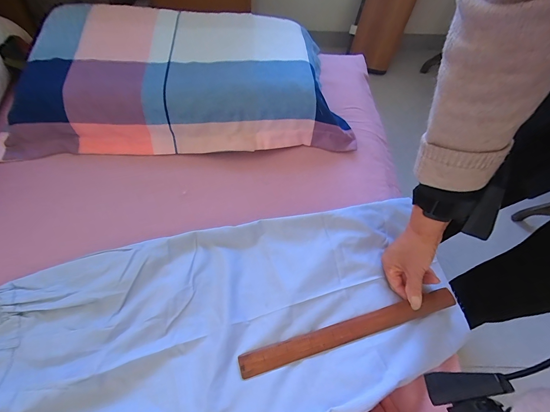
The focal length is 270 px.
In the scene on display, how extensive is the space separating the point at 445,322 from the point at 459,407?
15.8 cm

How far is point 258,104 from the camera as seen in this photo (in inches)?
20.56

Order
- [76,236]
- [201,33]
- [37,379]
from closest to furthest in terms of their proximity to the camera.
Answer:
[37,379]
[76,236]
[201,33]

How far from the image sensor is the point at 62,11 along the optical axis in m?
0.588

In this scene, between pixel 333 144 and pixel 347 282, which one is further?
pixel 333 144

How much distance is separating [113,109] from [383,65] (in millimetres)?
1435

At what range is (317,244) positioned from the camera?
0.441m

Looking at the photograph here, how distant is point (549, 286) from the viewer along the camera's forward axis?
19.75 inches

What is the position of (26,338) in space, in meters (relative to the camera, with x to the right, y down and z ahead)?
(-0.333, 0.177, 0.346)

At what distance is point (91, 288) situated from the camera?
0.380 metres

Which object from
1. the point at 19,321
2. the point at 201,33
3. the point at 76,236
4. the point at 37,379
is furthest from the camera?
the point at 201,33

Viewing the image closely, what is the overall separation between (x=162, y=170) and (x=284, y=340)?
376 millimetres

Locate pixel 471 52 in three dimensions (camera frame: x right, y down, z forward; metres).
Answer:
(0.174, -0.138, 0.254)

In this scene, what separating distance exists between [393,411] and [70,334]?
0.436 metres

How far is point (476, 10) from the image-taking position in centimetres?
23.4

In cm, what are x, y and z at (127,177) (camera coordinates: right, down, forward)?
(-28.8, -5.6, 51.4)

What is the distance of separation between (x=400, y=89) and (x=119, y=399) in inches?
68.88

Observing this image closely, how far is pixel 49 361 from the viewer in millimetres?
336

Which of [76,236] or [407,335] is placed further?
[76,236]

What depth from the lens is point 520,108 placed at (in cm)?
27.9

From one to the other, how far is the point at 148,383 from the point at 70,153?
0.452 meters

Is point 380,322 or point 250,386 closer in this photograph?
point 250,386

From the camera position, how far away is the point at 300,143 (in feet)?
1.837
